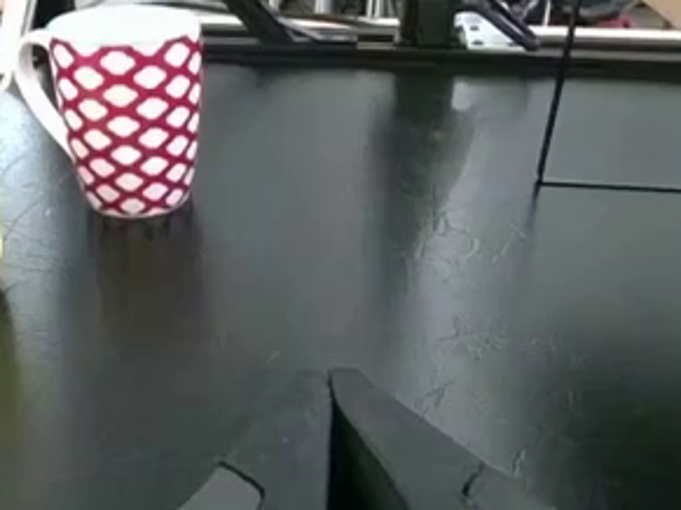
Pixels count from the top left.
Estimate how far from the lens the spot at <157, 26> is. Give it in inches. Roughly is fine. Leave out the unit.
16

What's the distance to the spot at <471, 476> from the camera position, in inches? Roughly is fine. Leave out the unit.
3

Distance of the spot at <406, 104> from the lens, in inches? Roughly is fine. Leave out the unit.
26

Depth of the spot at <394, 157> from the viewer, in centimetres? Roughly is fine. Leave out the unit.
55

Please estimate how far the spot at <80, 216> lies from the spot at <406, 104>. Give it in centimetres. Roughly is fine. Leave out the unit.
31

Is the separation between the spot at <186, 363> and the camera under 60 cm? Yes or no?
yes

